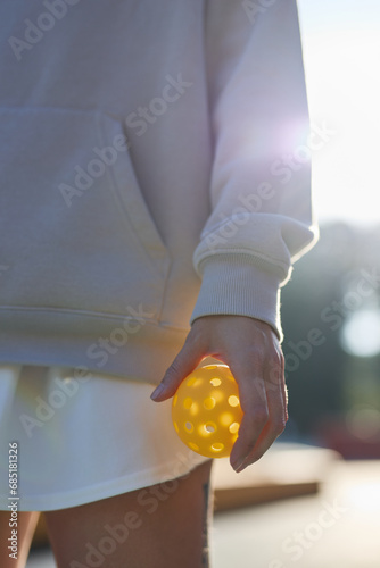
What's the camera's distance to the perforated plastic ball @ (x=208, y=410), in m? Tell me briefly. In this image, the depth of the perforated plastic ball @ (x=208, y=410) is roughly 0.758 metres.
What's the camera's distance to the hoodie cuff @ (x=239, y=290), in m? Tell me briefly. In this image, the depth of the hoodie cuff @ (x=239, y=290) is roughly 0.800 metres.
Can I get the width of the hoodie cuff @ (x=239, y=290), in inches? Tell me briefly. Measured across, the hoodie cuff @ (x=239, y=290) comes to 2.9 inches.
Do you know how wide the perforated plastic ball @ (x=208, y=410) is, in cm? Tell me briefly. Side to side, the width of the perforated plastic ball @ (x=208, y=410) is about 7.3 centimetres.
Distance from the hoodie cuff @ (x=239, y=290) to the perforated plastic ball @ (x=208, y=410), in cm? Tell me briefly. As the crow flies, the perforated plastic ball @ (x=208, y=410) to the hoodie cuff @ (x=239, y=290) is 10.8 centimetres.
